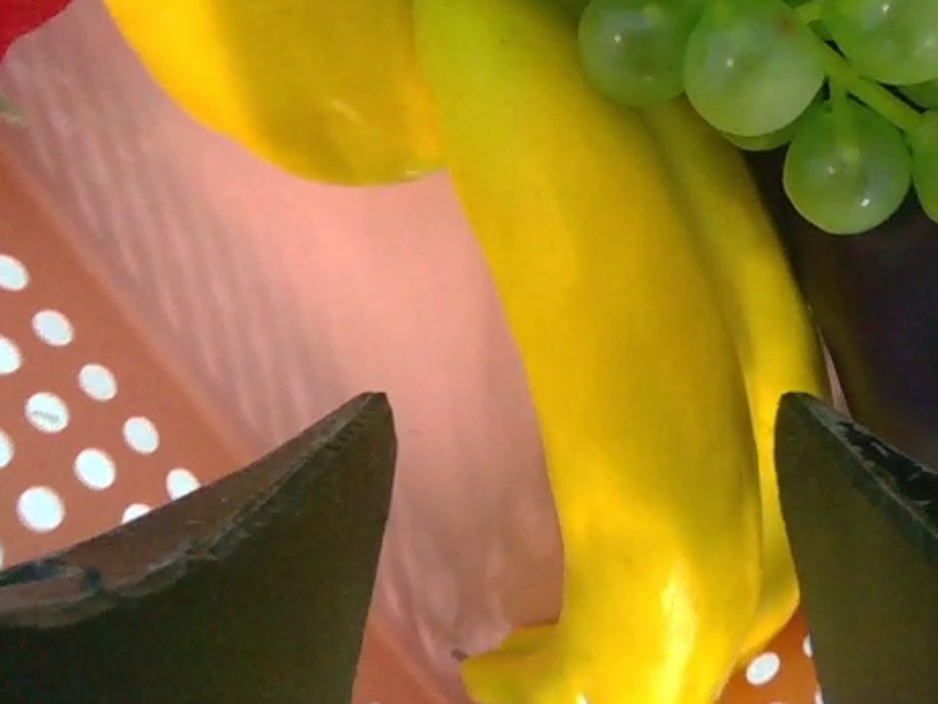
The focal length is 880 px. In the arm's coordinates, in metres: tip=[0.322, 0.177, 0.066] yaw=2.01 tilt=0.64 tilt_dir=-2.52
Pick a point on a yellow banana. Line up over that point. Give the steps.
Yellow banana: at (613, 674)
Where the gripper would land: (583, 413)
Offset right in the picture ≈ 0.007 m
Offset up in the picture ≈ -0.042 m
Picture right, in the arm's axes = (cos(yaw), sin(yaw)) = (cos(2.01), sin(2.01)) = (-0.425, 0.905)
Picture up, in the arm's axes = (-sin(yaw), cos(yaw)) = (-0.905, -0.425)
Move = offset right × picture right + offset up × picture up = 0.007 × (-0.425, 0.905) + (-0.042) × (-0.905, -0.425) = (0.035, 0.024) m
Goal = tip + move = (0.322, 0.177) + (0.035, 0.024) = (0.357, 0.201) m
Length of the move = √(0.035² + 0.024²) = 0.042 m
Lined up before the move (within 0.02 m)? 0.042 ≥ 0.02, so no
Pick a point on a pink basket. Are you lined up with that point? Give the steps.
Pink basket: at (55, 318)
Where the gripper would land: (583, 413)
Offset right in the picture ≈ -0.119 m
Offset up in the picture ≈ 0.006 m
Picture right, in the arm's axes = (cos(yaw), sin(yaw)) = (cos(2.01), sin(2.01)) = (-0.425, 0.905)
Picture up, in the arm's axes = (-sin(yaw), cos(yaw)) = (-0.905, -0.425)
Move = offset right × picture right + offset up × picture up = -0.119 × (-0.425, 0.905) + 0.006 × (-0.905, -0.425) = (0.045, -0.110) m
Goal = tip + move = (0.322, 0.177) + (0.045, -0.110) = (0.367, 0.067) m
Length of the move = √(0.045² + (-0.110)²) = 0.119 m
Lined up (within 0.02 m)? 0.119 ≥ 0.02, so no
